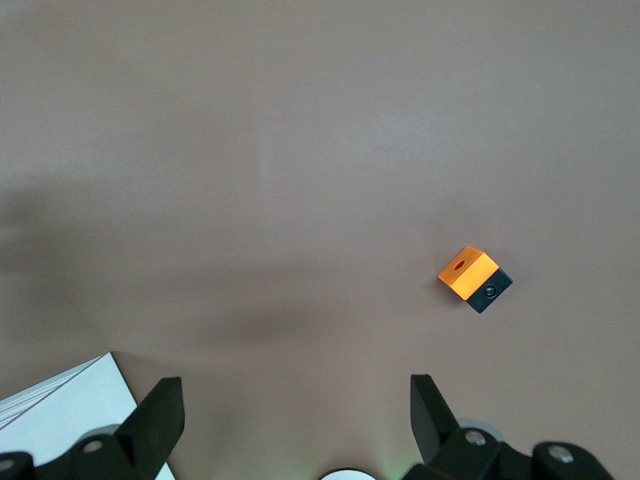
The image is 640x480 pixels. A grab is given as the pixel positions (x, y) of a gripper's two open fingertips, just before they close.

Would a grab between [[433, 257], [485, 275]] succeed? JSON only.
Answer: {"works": false, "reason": "finger_hits_object"}

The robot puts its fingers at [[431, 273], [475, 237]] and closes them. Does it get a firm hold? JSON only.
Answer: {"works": false, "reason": "slips"}

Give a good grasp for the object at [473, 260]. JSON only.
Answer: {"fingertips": [[455, 300], [496, 260]]}

